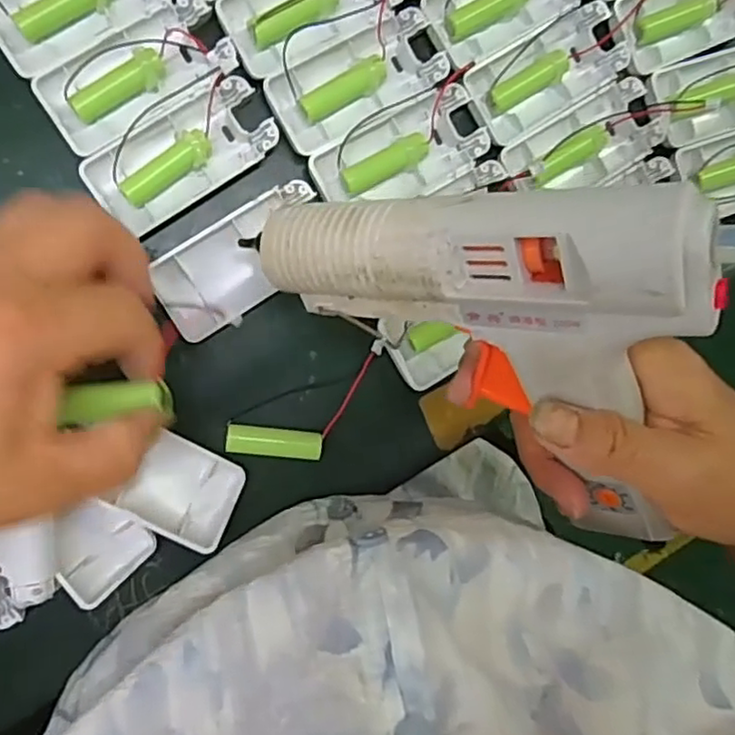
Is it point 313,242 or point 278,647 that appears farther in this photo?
point 313,242

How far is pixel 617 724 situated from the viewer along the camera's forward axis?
213mm

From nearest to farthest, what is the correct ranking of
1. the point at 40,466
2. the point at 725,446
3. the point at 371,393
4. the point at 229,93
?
the point at 40,466
the point at 725,446
the point at 229,93
the point at 371,393

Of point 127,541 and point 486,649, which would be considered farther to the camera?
point 127,541

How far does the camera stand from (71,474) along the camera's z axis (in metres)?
0.204

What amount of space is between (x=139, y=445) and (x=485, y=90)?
0.260 metres

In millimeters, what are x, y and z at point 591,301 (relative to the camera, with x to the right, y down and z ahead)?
(70, -22, 212)

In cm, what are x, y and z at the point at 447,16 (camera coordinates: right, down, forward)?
(4.2, -18.7, 33.6)

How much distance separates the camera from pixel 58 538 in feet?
1.027

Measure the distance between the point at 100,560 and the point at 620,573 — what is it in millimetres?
237

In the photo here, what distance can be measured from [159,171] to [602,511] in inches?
10.15

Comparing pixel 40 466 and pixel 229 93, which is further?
pixel 229 93

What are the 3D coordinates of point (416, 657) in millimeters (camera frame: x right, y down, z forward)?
(14, 88, 210)

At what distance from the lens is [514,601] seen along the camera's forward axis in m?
0.250

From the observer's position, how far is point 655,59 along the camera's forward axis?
0.366m

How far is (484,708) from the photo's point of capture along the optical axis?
8.12 inches

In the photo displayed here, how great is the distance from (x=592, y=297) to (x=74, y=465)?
0.569ft

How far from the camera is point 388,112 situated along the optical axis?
329mm

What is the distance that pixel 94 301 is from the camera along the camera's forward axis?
21.1 centimetres

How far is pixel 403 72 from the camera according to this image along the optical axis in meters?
0.342

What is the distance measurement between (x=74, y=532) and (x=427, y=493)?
7.95 inches

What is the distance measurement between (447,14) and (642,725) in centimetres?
32.4

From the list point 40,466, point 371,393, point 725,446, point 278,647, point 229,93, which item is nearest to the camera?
point 40,466
